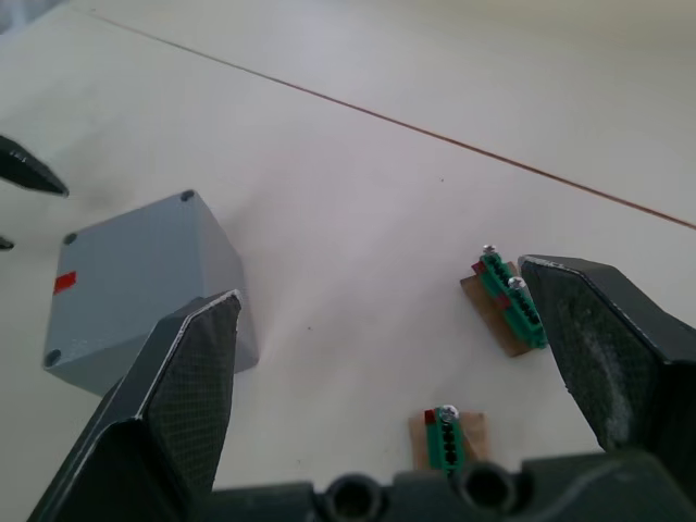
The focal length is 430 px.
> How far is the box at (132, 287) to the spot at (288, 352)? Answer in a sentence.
A string stretched from the box at (132, 287) to the spot at (288, 352) would measure 7.4 centimetres.
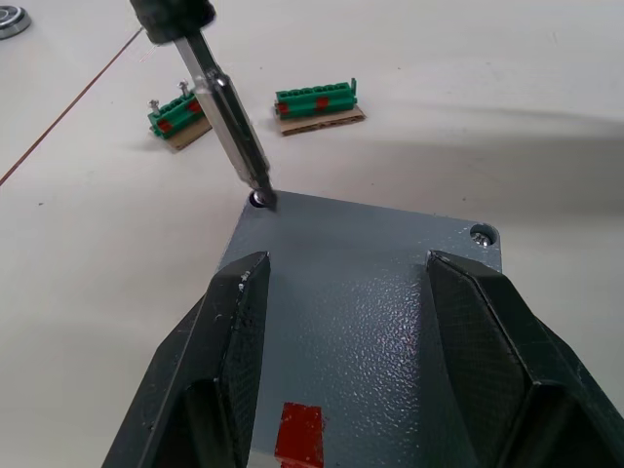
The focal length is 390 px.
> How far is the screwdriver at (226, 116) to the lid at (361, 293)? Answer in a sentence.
A string stretched from the screwdriver at (226, 116) to the lid at (361, 293) would measure 5.6 centimetres.
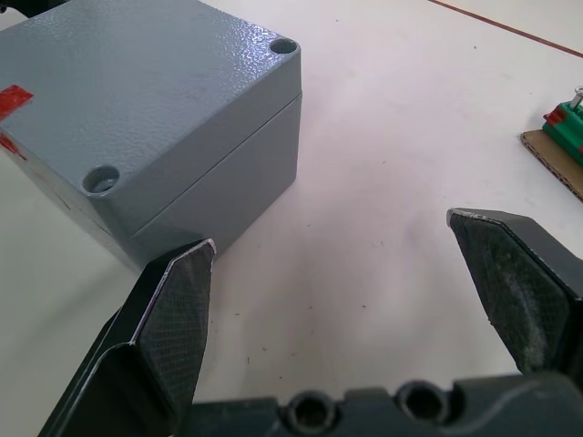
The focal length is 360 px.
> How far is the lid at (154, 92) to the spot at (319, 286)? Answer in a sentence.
A string stretched from the lid at (154, 92) to the spot at (319, 286) would measure 7.3 centimetres.
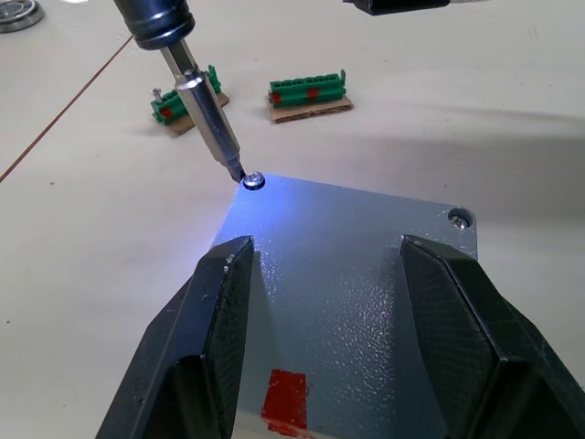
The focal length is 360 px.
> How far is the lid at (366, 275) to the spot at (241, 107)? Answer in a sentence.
A string stretched from the lid at (366, 275) to the spot at (241, 107) would measure 17.4 centimetres.
